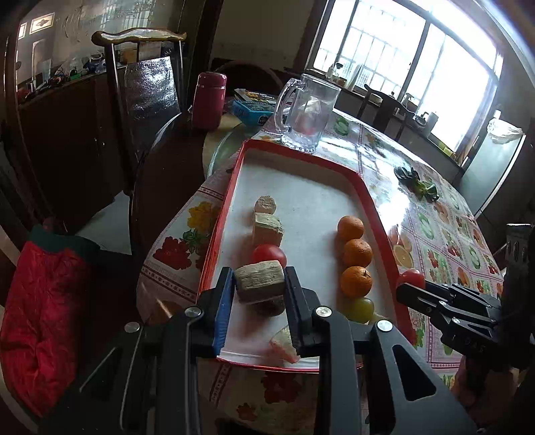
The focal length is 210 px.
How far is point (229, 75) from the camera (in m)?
1.465
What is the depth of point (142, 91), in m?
0.448
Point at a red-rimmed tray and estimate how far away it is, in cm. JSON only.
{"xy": [313, 191], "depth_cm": 30.2}
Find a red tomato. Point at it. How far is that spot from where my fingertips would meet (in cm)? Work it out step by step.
Where the fingertips would meet: pixel (256, 273), depth ≈ 13.1 cm
Red tomato: pixel (264, 253), depth ≈ 17.5 cm
Ahead = object depth - fingertip depth = 17.5 - 13.1 = 4.4 cm
Right of the fingertips ≈ 0.7 cm
Down from the fingertips ≈ -0.6 cm
Distance = sqrt(ahead^2 + right^2 + down^2) = sqrt(4.4^2 + 0.7^2 + (-0.6)^2) = 4.5 cm
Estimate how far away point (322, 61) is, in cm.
133.5
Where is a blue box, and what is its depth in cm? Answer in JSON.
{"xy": [251, 112], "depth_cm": 40.7}
